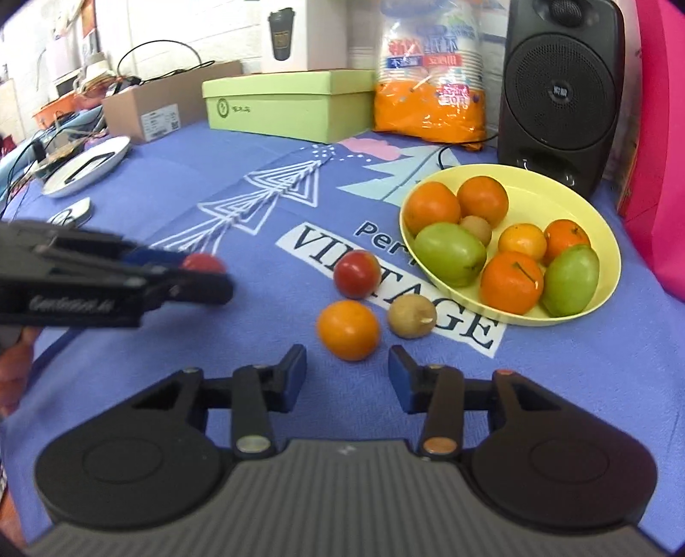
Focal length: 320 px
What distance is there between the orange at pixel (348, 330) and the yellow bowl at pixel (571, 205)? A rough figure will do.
About 24 cm
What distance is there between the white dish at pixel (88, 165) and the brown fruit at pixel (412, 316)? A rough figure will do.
About 68 cm
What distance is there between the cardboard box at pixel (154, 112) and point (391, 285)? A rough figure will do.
About 58 cm
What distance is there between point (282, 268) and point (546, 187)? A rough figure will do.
About 25 cm
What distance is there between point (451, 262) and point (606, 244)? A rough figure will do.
About 15 cm
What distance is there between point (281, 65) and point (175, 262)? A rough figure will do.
About 39 cm
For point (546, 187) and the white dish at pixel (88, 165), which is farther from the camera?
The white dish at pixel (88, 165)
